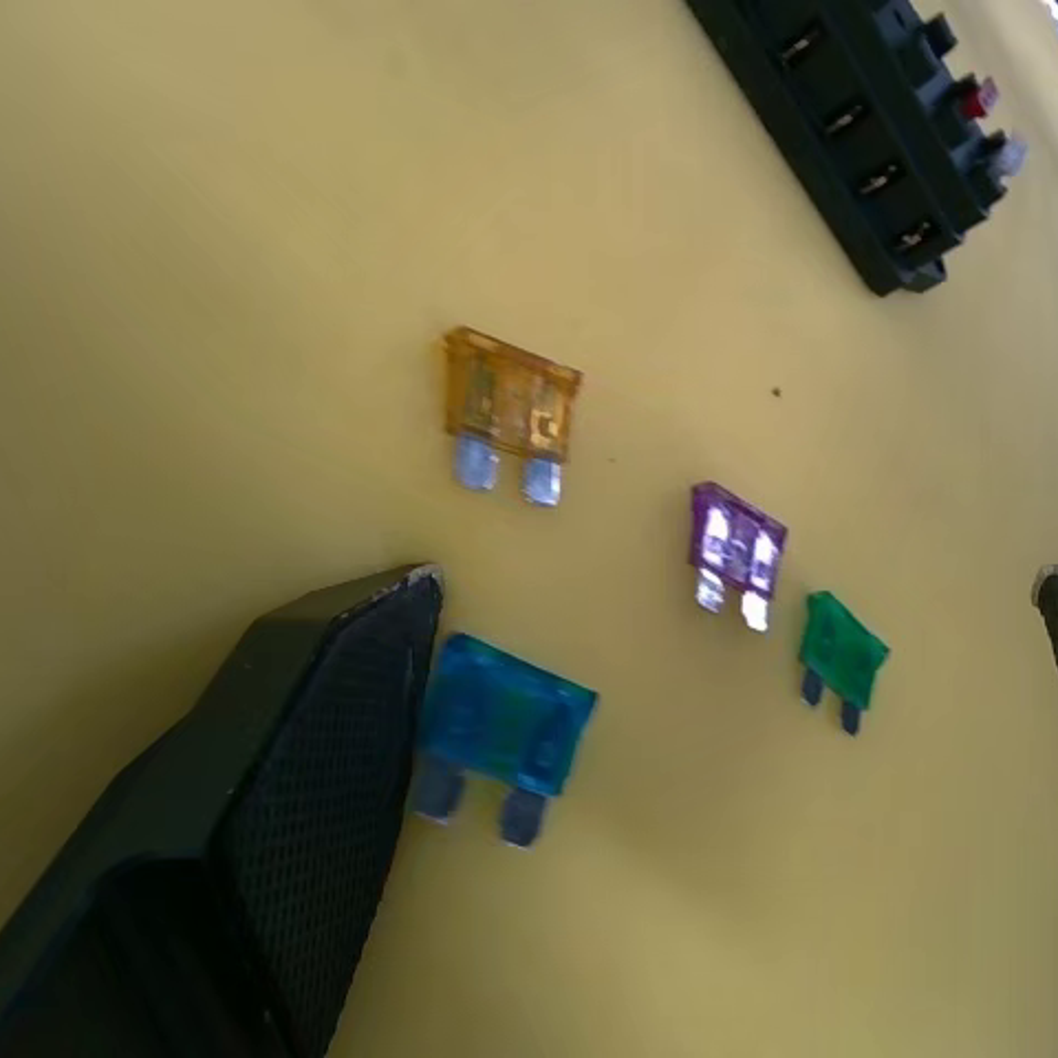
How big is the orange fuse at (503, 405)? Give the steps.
Physical span ≈ 1.8 cm
Endpoints: (489, 487), (515, 346)
Span in the image = √((515 - 489)² + (487 - 346)²) = 143 px
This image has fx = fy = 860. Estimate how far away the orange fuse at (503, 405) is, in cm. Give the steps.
Distance from the camera = focal length × physical span / span in the image = 860 × 1.8 / 143 = 10.8 cm
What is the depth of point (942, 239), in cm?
19.6
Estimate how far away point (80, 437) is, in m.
0.076
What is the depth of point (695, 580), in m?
0.128
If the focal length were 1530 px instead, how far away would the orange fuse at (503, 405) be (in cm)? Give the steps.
Distance from the camera = focal length × physical span / span in the image = 1530 × 1.8 / 143 = 19.3 cm
